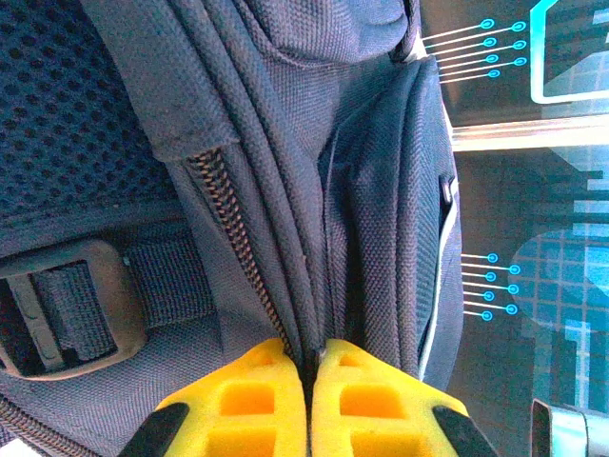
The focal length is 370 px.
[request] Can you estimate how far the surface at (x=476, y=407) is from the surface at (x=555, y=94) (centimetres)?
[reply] Roughly 55 cm.
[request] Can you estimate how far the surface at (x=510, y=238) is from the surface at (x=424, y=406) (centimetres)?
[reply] Roughly 73 cm.
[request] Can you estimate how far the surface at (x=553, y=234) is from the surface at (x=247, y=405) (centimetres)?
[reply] Roughly 74 cm.
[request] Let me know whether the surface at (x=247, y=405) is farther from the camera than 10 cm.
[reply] No.
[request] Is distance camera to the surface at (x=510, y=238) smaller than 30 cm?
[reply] No.
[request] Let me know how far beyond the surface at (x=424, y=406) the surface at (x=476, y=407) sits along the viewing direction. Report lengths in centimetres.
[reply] by 59 cm
